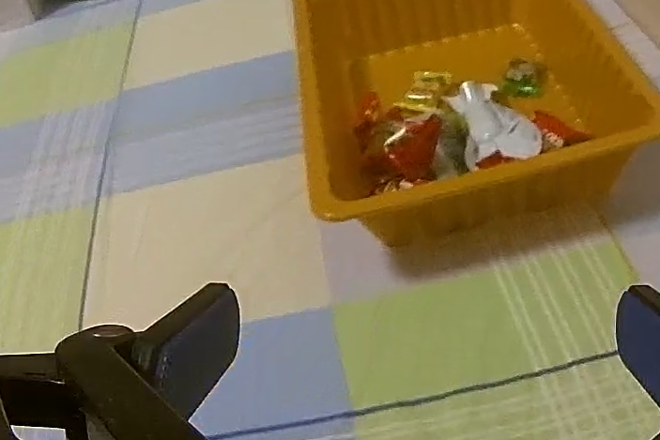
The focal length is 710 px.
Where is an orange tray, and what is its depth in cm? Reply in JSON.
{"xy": [468, 13], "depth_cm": 59.4}
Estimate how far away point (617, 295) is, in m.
0.381
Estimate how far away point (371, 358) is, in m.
0.373
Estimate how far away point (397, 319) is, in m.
0.390
